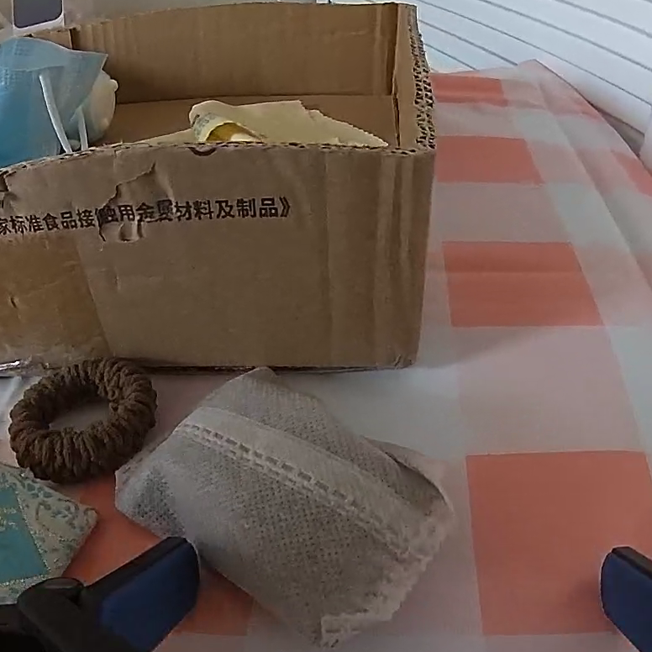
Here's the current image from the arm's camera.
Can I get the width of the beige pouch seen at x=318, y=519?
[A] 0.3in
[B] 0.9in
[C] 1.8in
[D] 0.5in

C

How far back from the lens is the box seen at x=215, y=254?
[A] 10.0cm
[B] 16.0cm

B

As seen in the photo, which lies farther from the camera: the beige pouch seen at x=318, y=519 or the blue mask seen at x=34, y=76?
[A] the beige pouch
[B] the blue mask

B

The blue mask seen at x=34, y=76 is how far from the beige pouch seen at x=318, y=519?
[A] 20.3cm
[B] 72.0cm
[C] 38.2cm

A

